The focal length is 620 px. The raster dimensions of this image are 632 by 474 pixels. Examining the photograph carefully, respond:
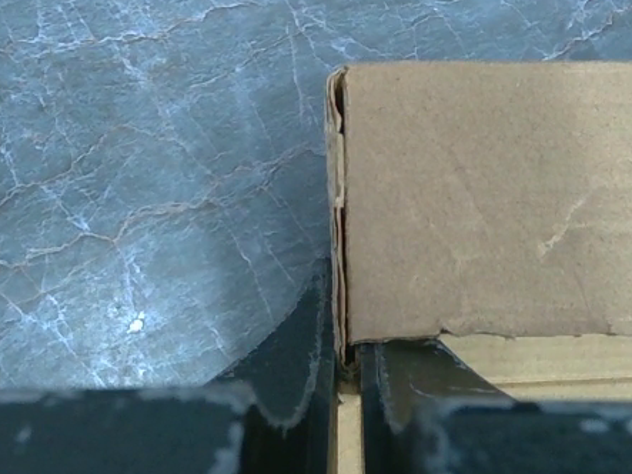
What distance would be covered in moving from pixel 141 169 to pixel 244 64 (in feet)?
0.147

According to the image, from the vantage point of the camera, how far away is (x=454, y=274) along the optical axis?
0.309 feet

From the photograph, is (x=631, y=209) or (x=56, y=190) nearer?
(x=631, y=209)

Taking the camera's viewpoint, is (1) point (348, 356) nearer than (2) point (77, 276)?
Yes

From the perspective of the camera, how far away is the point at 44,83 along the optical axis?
18.5 cm

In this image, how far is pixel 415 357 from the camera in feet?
0.289

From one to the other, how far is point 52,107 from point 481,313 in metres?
0.146

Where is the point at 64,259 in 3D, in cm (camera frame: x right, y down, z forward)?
(-7.2, 0.6, 18.3)

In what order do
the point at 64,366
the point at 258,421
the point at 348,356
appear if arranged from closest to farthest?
the point at 258,421
the point at 348,356
the point at 64,366

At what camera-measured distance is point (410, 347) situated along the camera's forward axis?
0.305 ft

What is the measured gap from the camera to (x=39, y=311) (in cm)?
18.2

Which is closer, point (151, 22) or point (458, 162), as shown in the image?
point (458, 162)

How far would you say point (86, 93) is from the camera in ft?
0.610

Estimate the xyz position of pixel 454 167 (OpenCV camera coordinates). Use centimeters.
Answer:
(2.3, -1.1, 9.9)

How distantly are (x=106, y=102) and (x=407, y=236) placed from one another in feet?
0.410

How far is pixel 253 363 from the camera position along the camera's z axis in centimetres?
8.9

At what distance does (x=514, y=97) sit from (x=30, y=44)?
0.486 ft

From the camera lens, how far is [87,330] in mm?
183

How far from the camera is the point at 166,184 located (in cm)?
18.7

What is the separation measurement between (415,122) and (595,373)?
0.132 metres

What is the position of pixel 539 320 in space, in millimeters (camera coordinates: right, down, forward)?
(34, 13, 92)

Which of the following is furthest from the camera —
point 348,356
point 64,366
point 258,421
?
point 64,366

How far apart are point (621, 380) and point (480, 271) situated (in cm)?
12.9
